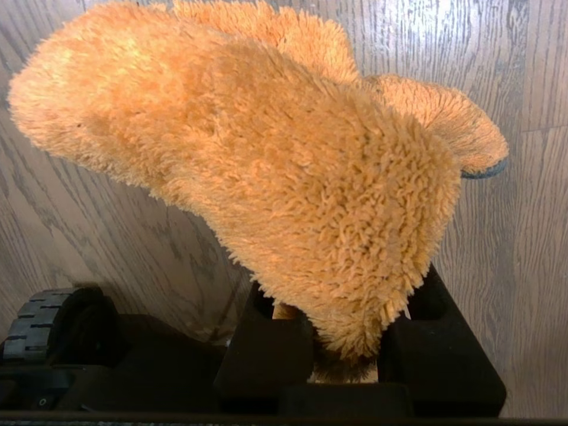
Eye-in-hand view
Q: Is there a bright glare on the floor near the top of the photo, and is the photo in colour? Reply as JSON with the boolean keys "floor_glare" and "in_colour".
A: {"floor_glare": true, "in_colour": true}
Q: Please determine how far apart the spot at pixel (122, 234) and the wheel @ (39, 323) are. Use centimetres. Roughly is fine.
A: About 14 centimeters, straight-line.
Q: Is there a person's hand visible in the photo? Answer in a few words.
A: No, none is visible.
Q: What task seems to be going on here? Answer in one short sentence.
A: A gripper seems to be picking up or holding a fuzzy orange cloth-like item above a wooden floor.
